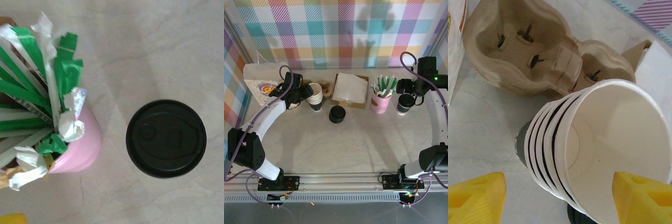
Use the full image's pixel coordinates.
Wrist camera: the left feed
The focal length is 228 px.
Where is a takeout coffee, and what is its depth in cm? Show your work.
Pixel: (165, 138)
Edges: (126, 138), (206, 138)
Apparent span = 206 - 126 = 80 px
True span: about 8.6 cm
Depth = focal length * true span / apparent span = 228 * 8.6 / 80 = 24.5 cm
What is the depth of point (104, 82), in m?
0.379
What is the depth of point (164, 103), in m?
0.249
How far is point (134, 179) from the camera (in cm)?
35.7
